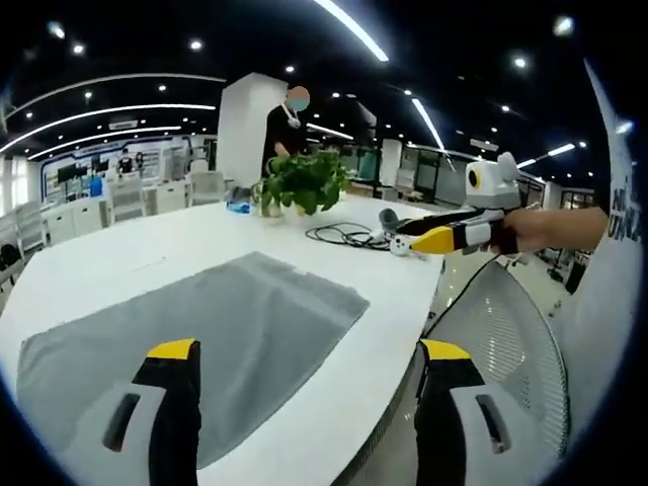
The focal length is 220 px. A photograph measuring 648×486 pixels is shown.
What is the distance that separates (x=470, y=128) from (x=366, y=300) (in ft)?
19.607

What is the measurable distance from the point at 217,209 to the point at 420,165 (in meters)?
6.301

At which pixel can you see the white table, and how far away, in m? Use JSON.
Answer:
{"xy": [142, 253], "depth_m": 0.487}

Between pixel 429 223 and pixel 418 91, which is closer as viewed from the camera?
pixel 429 223

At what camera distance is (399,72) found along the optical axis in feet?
8.137

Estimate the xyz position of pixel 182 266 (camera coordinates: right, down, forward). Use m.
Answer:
(-0.334, 0.051, 0.455)

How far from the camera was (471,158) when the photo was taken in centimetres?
478.8

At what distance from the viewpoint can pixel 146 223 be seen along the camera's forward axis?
2.438ft

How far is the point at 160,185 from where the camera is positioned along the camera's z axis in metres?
2.100

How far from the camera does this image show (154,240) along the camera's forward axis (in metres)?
0.581

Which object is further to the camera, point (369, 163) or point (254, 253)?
point (369, 163)

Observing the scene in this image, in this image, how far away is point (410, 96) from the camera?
3233 mm

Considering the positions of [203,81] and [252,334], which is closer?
[252,334]

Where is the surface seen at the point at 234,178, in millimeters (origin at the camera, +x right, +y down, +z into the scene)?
(-1396, -1131, 3291)

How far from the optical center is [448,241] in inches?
8.05

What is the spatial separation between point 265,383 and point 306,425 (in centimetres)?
7.5

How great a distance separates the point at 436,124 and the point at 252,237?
571.2cm

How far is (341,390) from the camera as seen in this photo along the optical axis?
22.0 centimetres
